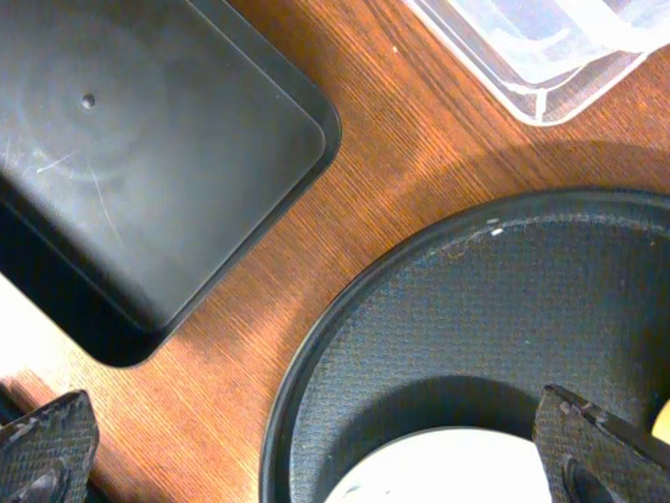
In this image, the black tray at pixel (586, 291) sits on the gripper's right.
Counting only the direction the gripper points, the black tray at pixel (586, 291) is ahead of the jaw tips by 0.156 m.
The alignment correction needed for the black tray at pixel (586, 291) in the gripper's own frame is 0.156 m to the right and 0.064 m down.
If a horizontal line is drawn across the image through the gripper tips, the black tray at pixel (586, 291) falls above it.
